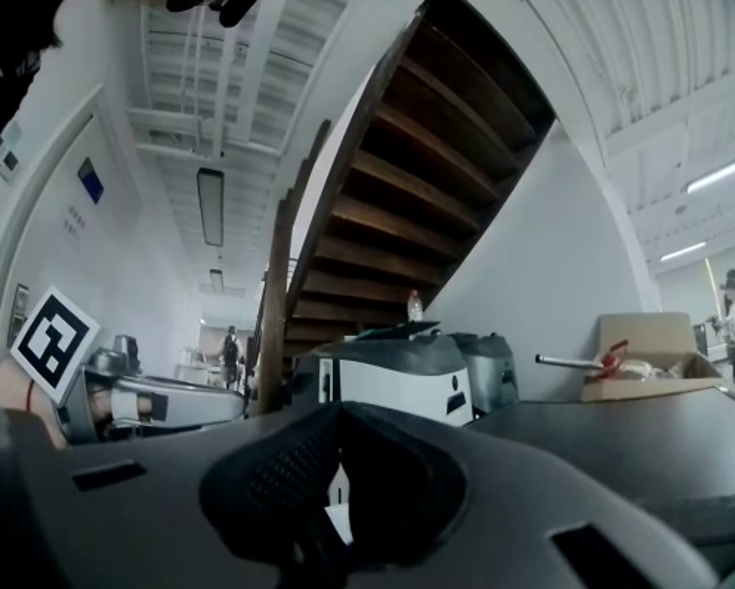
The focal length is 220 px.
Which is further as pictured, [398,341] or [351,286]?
[351,286]

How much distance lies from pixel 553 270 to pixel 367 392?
1.45 m

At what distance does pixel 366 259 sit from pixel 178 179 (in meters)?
2.03

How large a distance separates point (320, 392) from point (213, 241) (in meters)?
2.32

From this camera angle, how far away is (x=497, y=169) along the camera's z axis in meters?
1.42

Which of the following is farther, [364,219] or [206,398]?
[364,219]

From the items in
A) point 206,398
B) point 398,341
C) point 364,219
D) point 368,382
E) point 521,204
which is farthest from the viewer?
point 521,204

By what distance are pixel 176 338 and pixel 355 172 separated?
3.60 m

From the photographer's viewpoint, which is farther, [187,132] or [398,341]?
[187,132]

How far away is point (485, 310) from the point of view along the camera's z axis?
1611 millimetres

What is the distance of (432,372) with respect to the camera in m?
0.64

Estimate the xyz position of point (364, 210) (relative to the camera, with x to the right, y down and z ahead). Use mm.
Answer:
(-13, -499, 1285)

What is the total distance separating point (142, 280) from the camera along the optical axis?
1.51m

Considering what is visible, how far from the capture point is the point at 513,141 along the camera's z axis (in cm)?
130.4

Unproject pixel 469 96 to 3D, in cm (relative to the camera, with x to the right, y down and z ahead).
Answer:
(63.6, -116.2, 101.9)

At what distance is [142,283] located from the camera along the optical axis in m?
1.52

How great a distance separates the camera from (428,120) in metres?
1.07

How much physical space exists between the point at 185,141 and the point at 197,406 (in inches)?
82.18

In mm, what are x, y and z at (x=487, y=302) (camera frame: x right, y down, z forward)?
(907, 63, 1607)

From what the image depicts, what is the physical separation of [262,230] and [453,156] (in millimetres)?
2305

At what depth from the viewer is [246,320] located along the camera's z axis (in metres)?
4.34

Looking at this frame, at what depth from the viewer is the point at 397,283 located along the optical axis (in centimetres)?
188.6

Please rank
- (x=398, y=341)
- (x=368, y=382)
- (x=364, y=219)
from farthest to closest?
(x=364, y=219) > (x=398, y=341) > (x=368, y=382)
